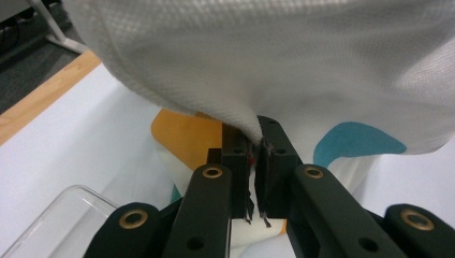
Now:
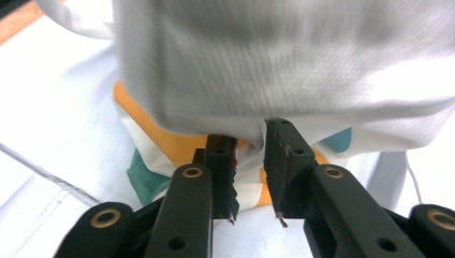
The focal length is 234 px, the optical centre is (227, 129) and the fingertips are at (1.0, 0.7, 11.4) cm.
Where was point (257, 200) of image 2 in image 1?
[279, 230]
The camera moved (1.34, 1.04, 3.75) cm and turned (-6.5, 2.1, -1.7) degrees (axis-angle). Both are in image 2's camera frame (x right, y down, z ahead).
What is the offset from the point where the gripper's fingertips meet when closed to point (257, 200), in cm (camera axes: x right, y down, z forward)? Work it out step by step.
In image 1: (279, 230)
Lens distortion: small
Without the rotation = (279, 230) rotated by (6.5, -2.1, 1.7) degrees = (266, 201)
Parallax in x = 266 - 257 = 9 px, too small to triangulate
Depth ≈ 16.1 cm
Right of the camera = (x - centre x) * depth / focal length = (257 - 227) * 16.1 / 234 = 2.1 cm
Down from the camera = (y - centre y) * depth / focal length = (200 - 129) * 16.1 / 234 = 4.9 cm
Offset = (right, down, depth) - fingertips = (2.1, 4.9, 16.1) - (1.0, 0.7, 11.4) = (1.1, 4.2, 4.7) cm
Would closing now pinch that exact spot? no
